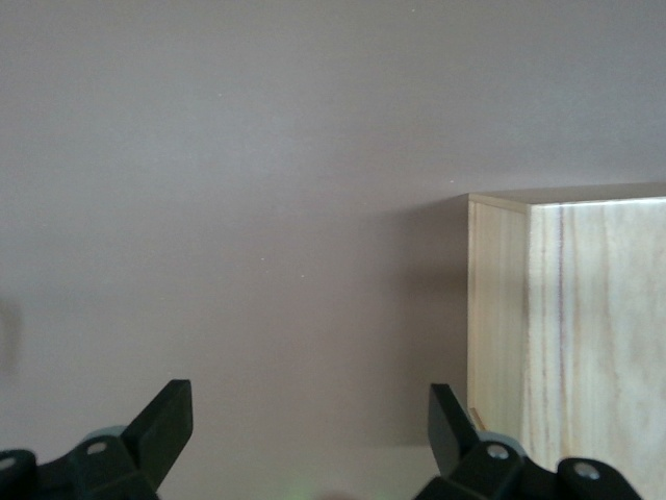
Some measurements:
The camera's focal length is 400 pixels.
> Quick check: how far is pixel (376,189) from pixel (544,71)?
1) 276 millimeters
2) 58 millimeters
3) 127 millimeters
1
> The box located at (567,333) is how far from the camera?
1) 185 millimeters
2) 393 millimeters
2
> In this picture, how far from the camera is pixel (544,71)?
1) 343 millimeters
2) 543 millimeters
2
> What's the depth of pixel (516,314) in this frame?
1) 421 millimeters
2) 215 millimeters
1
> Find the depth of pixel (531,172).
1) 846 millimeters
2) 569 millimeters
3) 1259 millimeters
2
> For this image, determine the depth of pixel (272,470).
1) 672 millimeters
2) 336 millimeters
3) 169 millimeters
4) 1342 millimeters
1
